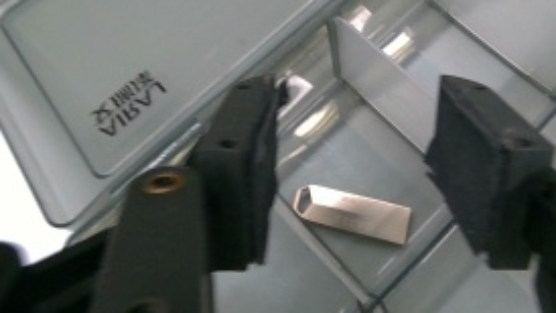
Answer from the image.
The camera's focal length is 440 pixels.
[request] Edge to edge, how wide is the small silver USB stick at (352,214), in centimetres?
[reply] 1.2 centimetres
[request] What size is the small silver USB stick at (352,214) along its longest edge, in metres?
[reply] 0.039 metres
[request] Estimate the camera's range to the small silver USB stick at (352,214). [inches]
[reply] 5.7 inches
